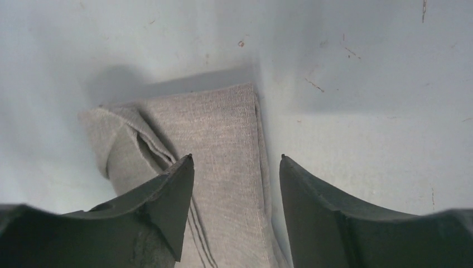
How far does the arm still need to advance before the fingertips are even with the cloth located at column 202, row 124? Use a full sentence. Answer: Only counting the approach direction, the cloth located at column 202, row 124 is forward of the fingertip plane by 4.8 centimetres.
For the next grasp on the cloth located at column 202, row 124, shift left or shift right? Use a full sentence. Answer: The side of the gripper that the cloth located at column 202, row 124 is on is the left.
